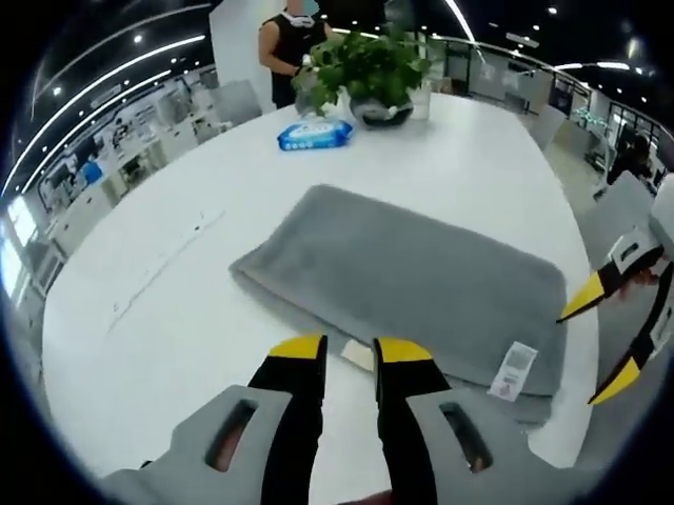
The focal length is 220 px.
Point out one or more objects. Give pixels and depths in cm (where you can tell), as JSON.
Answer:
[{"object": "white label", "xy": [513, 368], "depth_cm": 11.7}, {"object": "person", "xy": [290, 36]}, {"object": "white table", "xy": [190, 316], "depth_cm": 19.2}, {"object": "grey towel", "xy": [411, 278], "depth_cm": 19.8}, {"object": "blue wipes pack", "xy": [315, 133], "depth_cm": 46.4}, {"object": "potted plant", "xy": [369, 74], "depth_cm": 42.3}]

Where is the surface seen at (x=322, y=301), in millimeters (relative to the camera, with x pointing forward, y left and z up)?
(192, 20, -51)

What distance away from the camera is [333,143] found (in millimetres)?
463

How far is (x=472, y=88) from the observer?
436.3 cm

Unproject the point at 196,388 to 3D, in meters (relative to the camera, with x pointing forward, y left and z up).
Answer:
(0.136, 0.136, -0.132)

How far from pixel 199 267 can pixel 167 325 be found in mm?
88

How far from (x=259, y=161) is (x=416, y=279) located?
1.417 feet

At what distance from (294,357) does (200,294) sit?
7.71 inches

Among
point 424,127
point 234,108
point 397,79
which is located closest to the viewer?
point 397,79

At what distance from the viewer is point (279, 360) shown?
0.261 feet

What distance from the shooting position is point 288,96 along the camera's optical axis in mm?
1062

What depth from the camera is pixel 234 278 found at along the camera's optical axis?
0.227 metres

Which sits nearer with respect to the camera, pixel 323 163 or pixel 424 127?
pixel 323 163

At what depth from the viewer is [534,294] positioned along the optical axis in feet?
0.537

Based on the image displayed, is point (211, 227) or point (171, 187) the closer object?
point (211, 227)

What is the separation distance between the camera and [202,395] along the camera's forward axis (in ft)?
0.436

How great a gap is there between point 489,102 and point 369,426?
6.991 m

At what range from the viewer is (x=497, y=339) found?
0.467 ft
